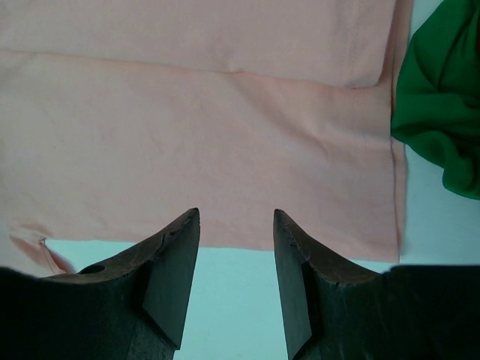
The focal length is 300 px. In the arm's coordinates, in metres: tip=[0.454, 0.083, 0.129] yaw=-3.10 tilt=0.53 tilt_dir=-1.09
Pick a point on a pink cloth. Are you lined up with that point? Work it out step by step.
Pink cloth: pixel (115, 145)
Spot straight below the gripper: (273, 150)
Offset right in the image ≈ -0.153 m
Offset up in the image ≈ -0.006 m
Image right, in the arm's axes = (cos(yaw), sin(yaw)) = (cos(-3.10), sin(-3.10)) = (-0.999, -0.042)
Image up, in the arm's axes = (-sin(yaw), cos(yaw)) = (0.042, -0.999)
Move = offset right × image right + offset up × image up = -0.153 × (-0.999, -0.042) + (-0.006) × (0.042, -0.999) = (0.153, 0.012) m
Goal = tip + move = (0.454, 0.083) + (0.153, 0.012) = (0.607, 0.095) m
Length of the move = √(0.153² + 0.012²) = 0.153 m
Lined up (within 0.02 m)? 0.153 ≥ 0.02, so no
